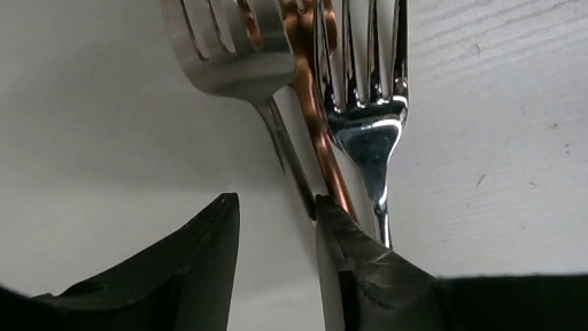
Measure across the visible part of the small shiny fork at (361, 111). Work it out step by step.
True size ≈ 2.5 cm
Edge pixels: (325, 112), (406, 111)
Size in pixels = √((406 - 325)² + (112 - 111)²) = 81 px
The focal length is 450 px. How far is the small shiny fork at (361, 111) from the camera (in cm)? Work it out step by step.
Distance from the camera = focal length × true size / size in pixels = 450 × 2.5 / 81 = 13.9 cm
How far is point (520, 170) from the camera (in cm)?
15.2
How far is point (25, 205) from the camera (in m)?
0.160
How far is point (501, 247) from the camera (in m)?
0.176
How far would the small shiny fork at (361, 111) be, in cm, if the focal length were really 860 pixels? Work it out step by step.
Distance from the camera = focal length × true size / size in pixels = 860 × 2.5 / 81 = 26.5 cm
